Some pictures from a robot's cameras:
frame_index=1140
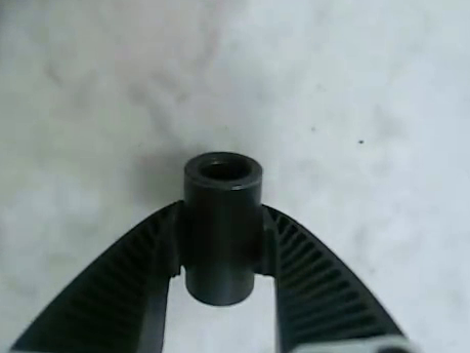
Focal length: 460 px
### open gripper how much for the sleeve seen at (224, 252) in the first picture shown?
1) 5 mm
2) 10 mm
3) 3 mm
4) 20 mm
4) 20 mm

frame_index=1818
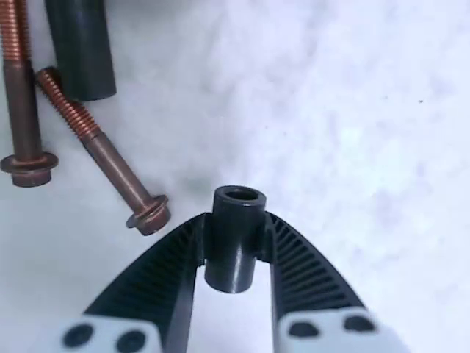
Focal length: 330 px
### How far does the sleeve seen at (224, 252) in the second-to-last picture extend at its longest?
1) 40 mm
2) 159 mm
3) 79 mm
1) 40 mm

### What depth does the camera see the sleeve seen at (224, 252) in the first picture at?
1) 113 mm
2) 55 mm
1) 113 mm

